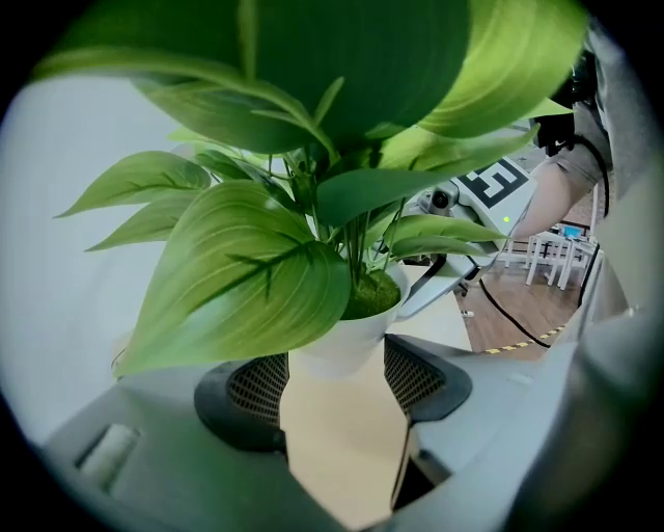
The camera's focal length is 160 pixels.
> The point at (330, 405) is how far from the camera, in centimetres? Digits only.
19.4
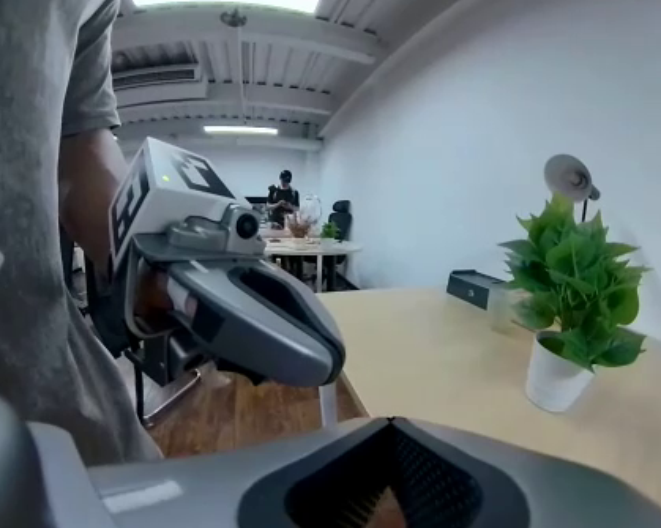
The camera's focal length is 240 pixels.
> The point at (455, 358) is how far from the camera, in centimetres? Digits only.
36.5
